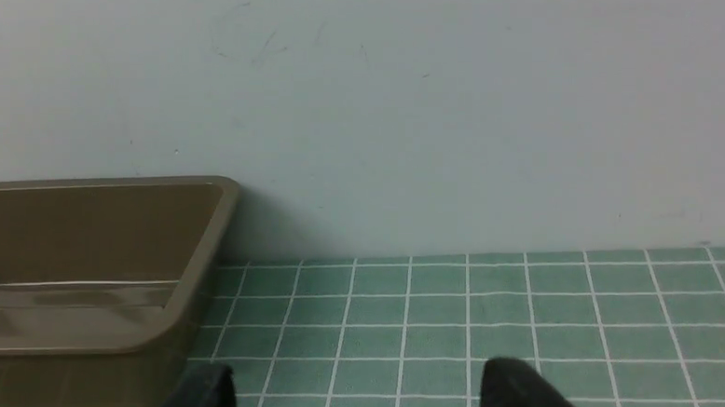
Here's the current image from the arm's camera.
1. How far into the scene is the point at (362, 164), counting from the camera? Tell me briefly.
Along the camera's viewing axis, the point at (362, 164) is 70.2 cm out.
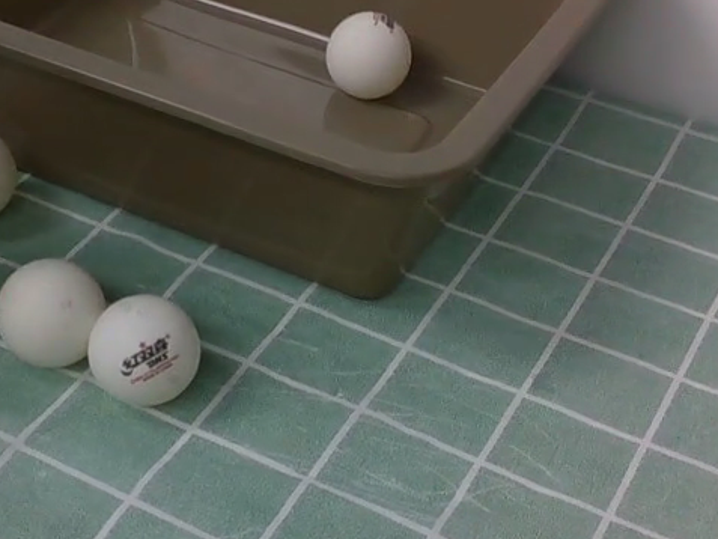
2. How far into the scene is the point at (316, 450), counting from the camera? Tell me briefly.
Along the camera's viewing axis, the point at (316, 450) is 48.5 cm out.
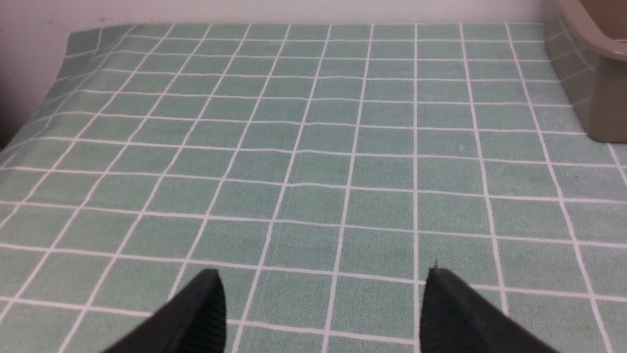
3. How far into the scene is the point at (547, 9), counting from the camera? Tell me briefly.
Along the camera's viewing axis, the point at (547, 9) is 46.7 cm out.
